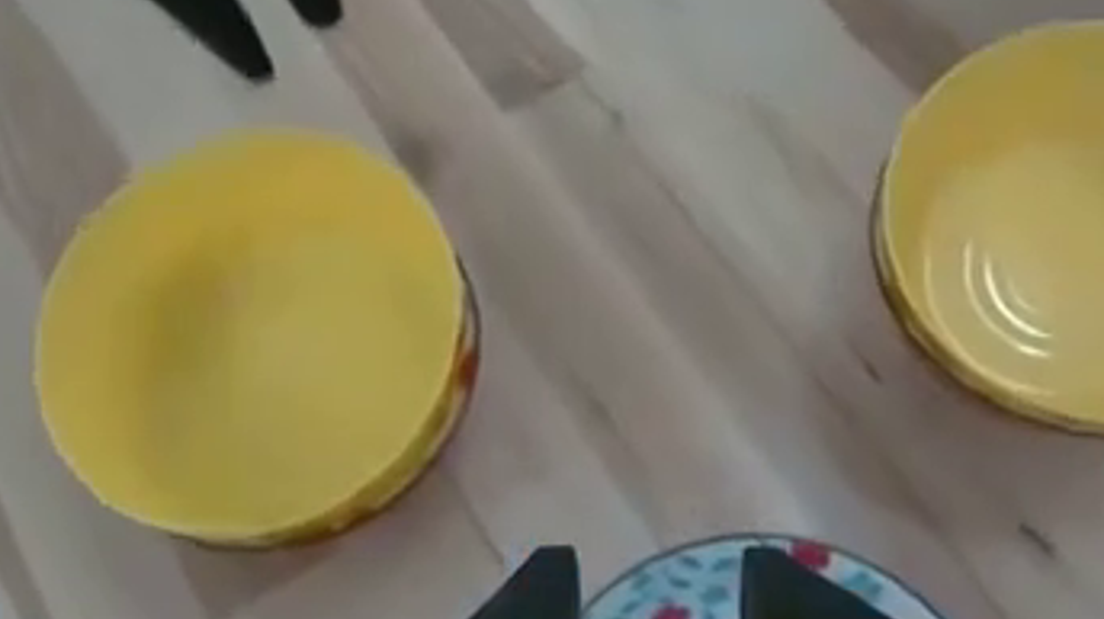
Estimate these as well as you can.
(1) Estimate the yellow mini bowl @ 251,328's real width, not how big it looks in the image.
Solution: 11.9 centimeters
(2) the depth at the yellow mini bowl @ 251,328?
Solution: 32.9 centimeters
